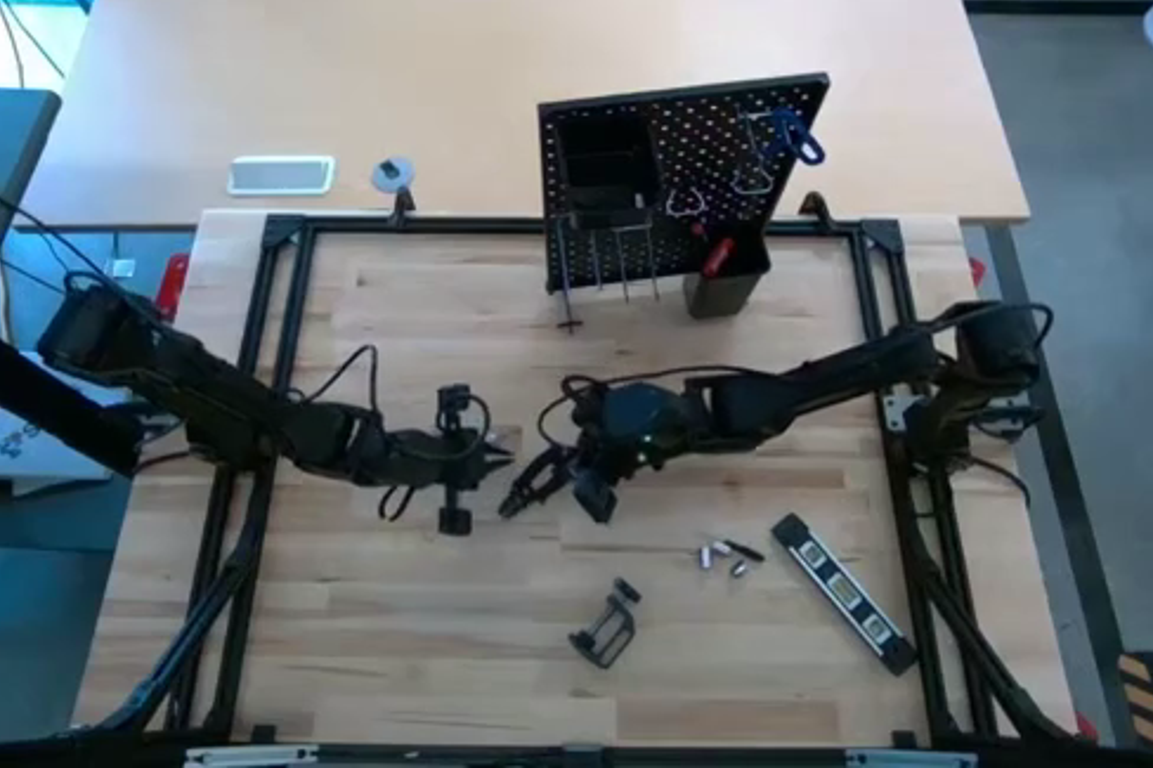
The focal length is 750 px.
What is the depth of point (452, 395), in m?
0.909
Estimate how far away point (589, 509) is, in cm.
80.8
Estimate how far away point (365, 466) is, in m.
0.812
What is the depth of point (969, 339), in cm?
69.9
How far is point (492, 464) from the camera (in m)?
0.944
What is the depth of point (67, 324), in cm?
67.5
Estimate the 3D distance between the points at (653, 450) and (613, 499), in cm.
7.0
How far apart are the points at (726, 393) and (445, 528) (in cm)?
37.6
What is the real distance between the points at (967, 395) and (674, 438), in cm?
27.5
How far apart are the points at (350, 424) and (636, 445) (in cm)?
31.8
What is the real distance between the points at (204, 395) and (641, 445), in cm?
44.7
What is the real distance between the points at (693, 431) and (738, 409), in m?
0.051
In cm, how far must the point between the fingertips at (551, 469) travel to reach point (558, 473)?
1.7
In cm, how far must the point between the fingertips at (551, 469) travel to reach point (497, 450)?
7.7
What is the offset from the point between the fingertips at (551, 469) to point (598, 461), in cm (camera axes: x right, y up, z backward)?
5.5, 2.0, 7.3
